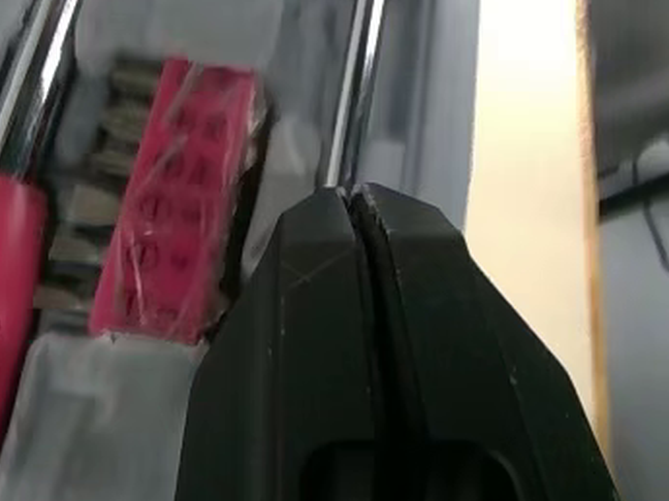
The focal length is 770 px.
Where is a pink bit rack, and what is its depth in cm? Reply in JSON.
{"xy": [175, 193], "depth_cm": 11.7}
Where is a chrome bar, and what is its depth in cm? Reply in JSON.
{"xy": [369, 0], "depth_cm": 13.8}
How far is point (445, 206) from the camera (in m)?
0.120
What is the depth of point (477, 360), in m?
0.063
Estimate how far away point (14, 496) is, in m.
0.099
